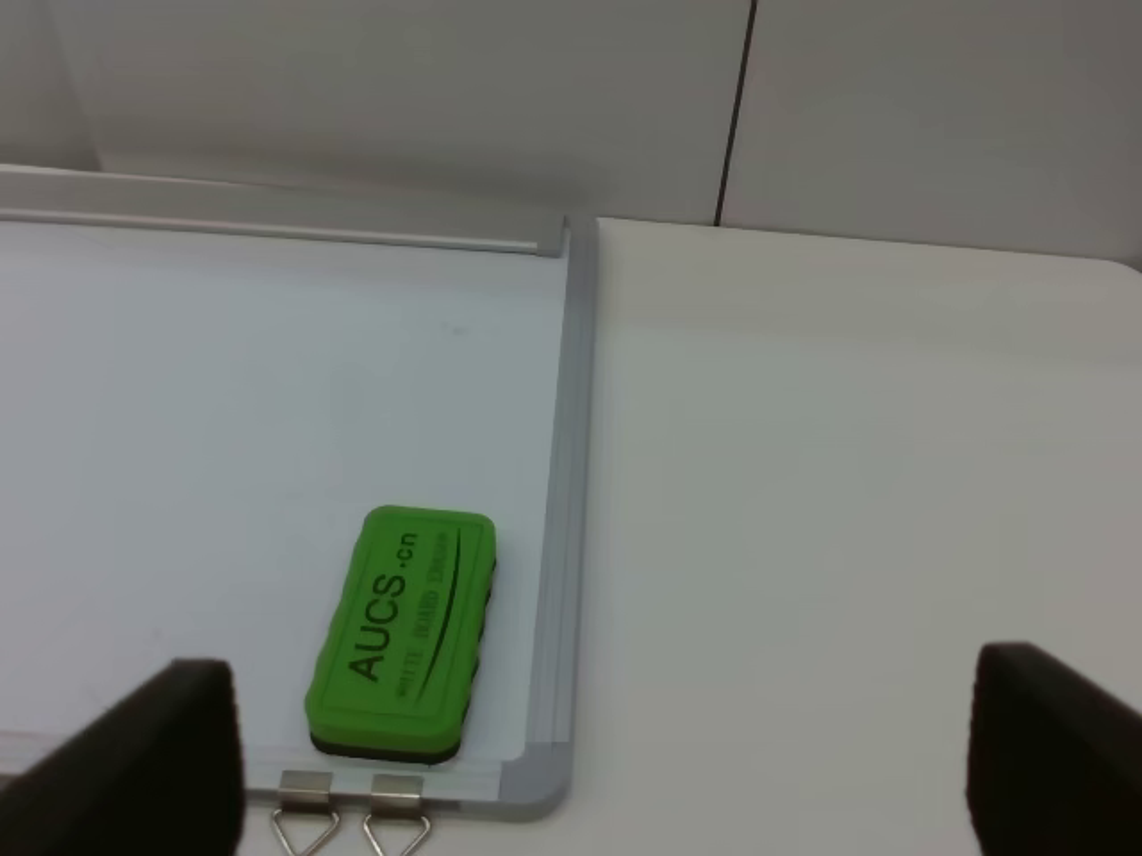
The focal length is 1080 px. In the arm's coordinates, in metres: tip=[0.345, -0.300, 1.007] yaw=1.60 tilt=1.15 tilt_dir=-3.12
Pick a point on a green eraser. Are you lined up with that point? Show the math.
Green eraser: pixel (404, 628)
Where the gripper would land if lowered vertically: below the image
Error right in the image ≈ -0.054 m
Error up in the image ≈ 0.176 m
Image right, in the arm's axes = (cos(yaw), sin(yaw)) = (cos(1.60), sin(1.60)) = (-0.029, 1.000)
Image up, in the arm's axes = (-sin(yaw), cos(yaw)) = (-1.000, -0.029)
Move = error right × image right + error up × image up = -0.054 × (-0.029, 1.000) + 0.176 × (-1.000, -0.029) = (-0.174, -0.059) m
Target = tip + move = (0.345, -0.300) + (-0.174, -0.059) = (0.171, -0.359) m
Length of the move = √((-0.174)² + (-0.059)²) = 0.184 m
Lined up (within 0.02 m)? 0.184 ≥ 0.02, so no
